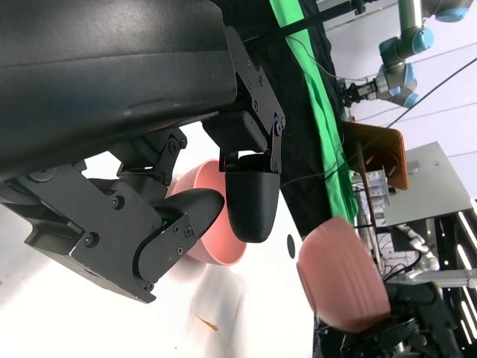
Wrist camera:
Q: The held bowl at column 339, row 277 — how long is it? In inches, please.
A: About 4.1 inches
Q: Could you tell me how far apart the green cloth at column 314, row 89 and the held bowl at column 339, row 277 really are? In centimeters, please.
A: About 82.5 centimeters
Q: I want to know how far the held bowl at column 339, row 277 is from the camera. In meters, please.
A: About 0.268 meters
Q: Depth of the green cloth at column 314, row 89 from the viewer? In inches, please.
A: About 38.6 inches
